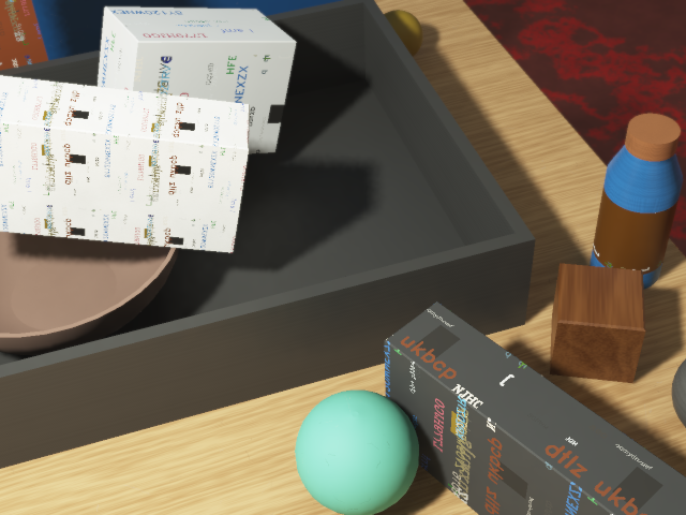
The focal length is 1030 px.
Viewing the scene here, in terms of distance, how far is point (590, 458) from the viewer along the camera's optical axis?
0.483 m

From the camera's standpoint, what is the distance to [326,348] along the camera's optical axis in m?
0.614

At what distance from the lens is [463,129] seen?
2.649 feet

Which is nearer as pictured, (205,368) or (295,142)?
(205,368)

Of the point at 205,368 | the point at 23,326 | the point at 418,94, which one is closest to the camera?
the point at 205,368

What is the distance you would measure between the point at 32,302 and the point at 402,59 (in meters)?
0.310

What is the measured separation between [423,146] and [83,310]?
0.266 m

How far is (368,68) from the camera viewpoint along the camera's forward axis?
0.840 metres

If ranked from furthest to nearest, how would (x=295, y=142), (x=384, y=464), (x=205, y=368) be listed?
1. (x=295, y=142)
2. (x=205, y=368)
3. (x=384, y=464)

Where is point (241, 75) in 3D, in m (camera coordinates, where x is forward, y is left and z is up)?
(0.705, 0.069, 0.124)

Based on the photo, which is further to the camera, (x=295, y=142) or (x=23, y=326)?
(x=295, y=142)

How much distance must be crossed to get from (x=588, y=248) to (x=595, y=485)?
26.4 centimetres

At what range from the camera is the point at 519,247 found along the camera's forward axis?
1.992ft

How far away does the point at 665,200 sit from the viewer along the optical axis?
623 millimetres

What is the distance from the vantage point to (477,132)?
0.804 metres

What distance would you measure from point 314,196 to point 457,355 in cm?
25.4

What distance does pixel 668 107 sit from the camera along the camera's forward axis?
2.028 m

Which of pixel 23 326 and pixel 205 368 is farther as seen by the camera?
pixel 23 326

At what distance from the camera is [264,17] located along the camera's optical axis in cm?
74.1

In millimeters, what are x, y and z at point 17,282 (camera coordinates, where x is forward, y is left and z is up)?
(695, 220, -17)

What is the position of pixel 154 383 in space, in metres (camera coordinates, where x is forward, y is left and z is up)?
(0.588, 0.107, -0.072)

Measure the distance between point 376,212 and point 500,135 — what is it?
0.433 ft

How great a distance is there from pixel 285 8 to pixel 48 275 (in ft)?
1.999
